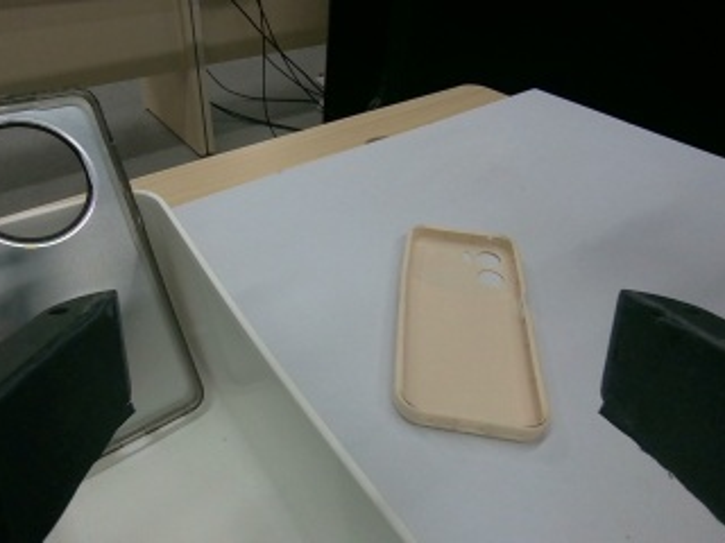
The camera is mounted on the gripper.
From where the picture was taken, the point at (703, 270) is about 15 in away.
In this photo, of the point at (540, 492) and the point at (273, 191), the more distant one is the point at (273, 191).
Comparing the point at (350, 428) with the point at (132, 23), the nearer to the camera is the point at (350, 428).
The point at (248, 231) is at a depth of 15 in.
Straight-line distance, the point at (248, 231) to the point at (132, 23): 54 in.
